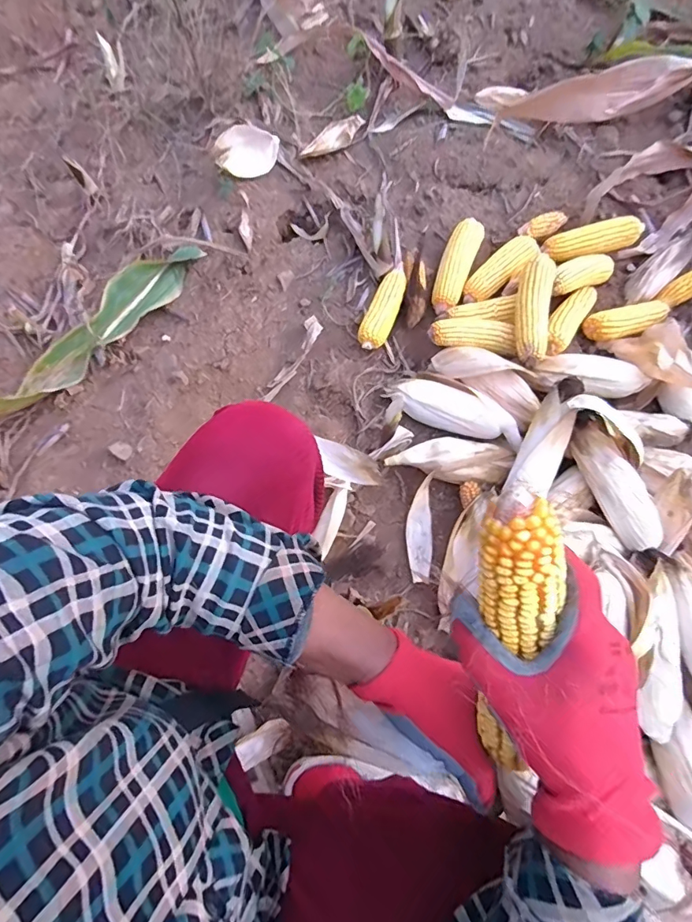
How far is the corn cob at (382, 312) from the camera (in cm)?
86.6
